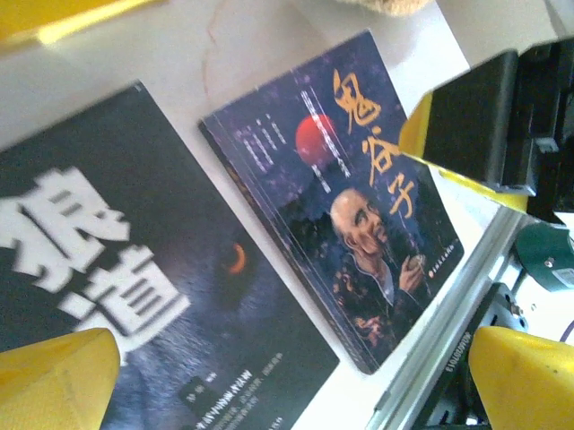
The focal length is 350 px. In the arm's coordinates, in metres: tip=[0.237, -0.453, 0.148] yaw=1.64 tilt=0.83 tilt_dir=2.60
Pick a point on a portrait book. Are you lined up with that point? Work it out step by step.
Portrait book: pixel (352, 210)
Where the gripper would land if lowered vertically: (182, 317)
Gap right in the image: about 0.117 m
Gap up in the image: about 0.068 m
Image right, in the arm's axes = (cos(yaw), sin(yaw)) = (cos(1.64), sin(1.64)) = (-0.069, 0.998)
Image up, in the arm's axes = (-sin(yaw), cos(yaw)) = (-0.998, -0.069)
Move = gap right * image right + gap up * image up = 0.117 * (-0.069, 0.998) + 0.068 * (-0.998, -0.069) = (-0.076, 0.112) m
Target = tip + move = (0.237, -0.453) + (-0.076, 0.112) = (0.161, -0.341) m
Distance to move = sqrt((-0.076)^2 + 0.112^2) = 0.135 m
Lined up (within 0.02 m)? 0.135 >= 0.02, so no
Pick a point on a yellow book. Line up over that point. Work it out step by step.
Yellow book: pixel (45, 21)
Where the gripper would land if lowered vertically: (182, 317)
Gap right in the image: about -0.075 m
Gap up in the image: about 0.146 m
Image right, in the arm's axes = (cos(yaw), sin(yaw)) = (cos(1.64), sin(1.64)) = (-0.069, 0.998)
Image up, in the arm's axes = (-sin(yaw), cos(yaw)) = (-0.998, -0.069)
Move = gap right * image right + gap up * image up = -0.075 * (-0.069, 0.998) + 0.146 * (-0.998, -0.069) = (-0.141, -0.085) m
Target = tip + move = (0.237, -0.453) + (-0.141, -0.085) = (0.096, -0.538) m
Distance to move = sqrt((-0.141)^2 + (-0.085)^2) = 0.165 m
Already lined up (within 0.02 m)? 0.165 >= 0.02, so no
